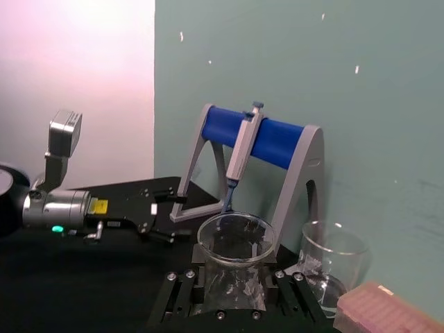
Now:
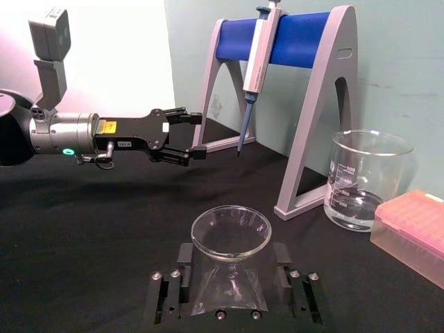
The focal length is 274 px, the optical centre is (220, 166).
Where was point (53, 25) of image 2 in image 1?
[71, 131]
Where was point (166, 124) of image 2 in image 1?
[155, 205]
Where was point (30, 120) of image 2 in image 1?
[25, 198]
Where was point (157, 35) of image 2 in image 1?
[144, 95]
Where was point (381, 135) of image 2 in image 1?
[343, 229]
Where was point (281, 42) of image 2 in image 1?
[261, 141]
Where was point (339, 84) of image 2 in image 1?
[309, 184]
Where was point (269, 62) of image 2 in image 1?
[250, 154]
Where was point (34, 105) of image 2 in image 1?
[33, 187]
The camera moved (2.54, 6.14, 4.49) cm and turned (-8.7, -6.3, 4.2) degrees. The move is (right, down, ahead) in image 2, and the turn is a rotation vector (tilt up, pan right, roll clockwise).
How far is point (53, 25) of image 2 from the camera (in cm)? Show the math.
In image 1: (71, 131)
Lens distortion: small
Without the rotation = (71, 131) rotated by (8.7, 6.3, -4.2) degrees = (101, 100)
Shift in y = 100 - 25 = 75 px
Pixels from centre = 100 - 166 = -66 px
Depth = (focal length * move down - pixels from centre * move ahead) / shift = (274 * 6.14 - (-66) * 4.49) / 75 = (1682.36 - (-296.34)) / 75 = 1978.7 / 75 = 26.4 cm
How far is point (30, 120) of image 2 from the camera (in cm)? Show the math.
In image 1: (25, 198)
Lens distortion: small
Without the rotation = (25, 198) rotated by (8.7, 6.3, -4.2) degrees = (70, 168)
Shift in y = 168 - 120 = 48 px
Pixels from centre = 168 - 166 = 2 px
Depth = (focal length * move down - pixels from centre * move ahead) / shift = (274 * 6.14 - 2 * 4.49) / 48 = (1682.36 - 8.98) / 48 = 1673.38 / 48 = 34.9 cm
